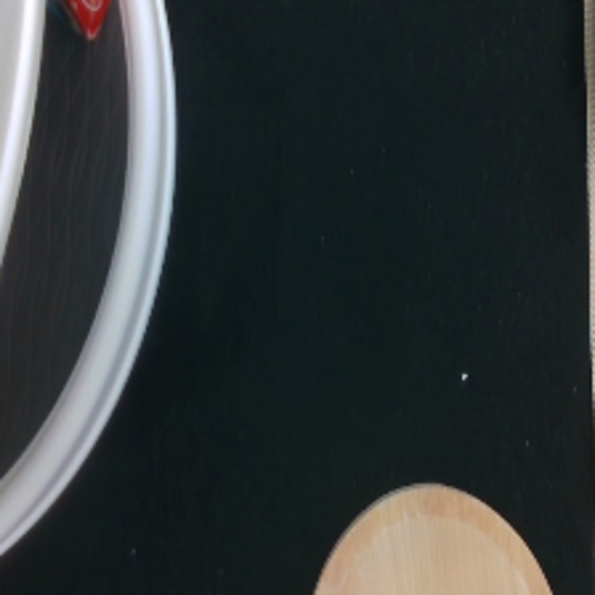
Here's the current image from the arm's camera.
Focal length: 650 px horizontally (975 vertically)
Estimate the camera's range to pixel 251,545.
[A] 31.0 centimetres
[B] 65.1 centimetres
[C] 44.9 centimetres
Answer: A
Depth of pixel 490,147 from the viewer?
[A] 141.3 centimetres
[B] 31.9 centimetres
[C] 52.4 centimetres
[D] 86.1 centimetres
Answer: B
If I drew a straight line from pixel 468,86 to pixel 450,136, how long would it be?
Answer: 1.9 centimetres
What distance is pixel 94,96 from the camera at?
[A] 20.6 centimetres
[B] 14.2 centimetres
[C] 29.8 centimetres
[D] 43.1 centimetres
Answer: C
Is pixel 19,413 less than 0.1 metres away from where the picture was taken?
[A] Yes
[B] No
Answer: B
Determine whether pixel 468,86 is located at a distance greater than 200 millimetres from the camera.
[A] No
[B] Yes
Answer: B
